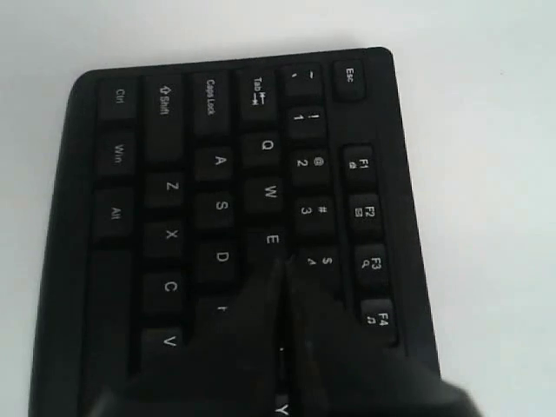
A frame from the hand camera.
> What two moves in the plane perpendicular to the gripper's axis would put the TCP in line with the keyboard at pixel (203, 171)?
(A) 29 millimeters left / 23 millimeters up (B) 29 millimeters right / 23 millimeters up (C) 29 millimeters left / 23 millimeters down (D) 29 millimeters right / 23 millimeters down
A
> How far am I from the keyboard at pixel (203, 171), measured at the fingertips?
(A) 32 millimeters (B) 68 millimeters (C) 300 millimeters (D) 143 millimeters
B
